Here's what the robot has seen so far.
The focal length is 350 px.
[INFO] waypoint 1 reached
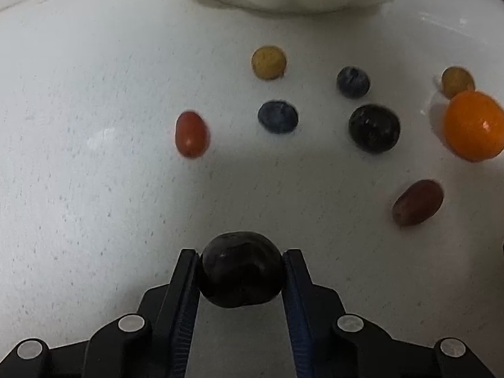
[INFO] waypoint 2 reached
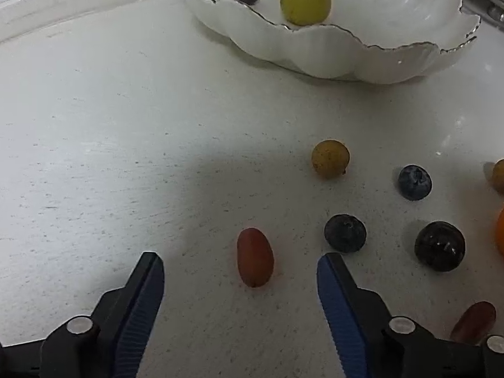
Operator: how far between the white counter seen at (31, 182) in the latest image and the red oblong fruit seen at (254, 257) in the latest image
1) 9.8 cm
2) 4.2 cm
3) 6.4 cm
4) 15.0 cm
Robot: 4) 15.0 cm
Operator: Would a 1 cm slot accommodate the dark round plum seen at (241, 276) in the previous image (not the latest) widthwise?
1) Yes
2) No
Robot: 2) No
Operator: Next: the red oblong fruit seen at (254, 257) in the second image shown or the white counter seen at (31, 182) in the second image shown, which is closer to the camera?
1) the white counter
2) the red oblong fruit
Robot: 2) the red oblong fruit
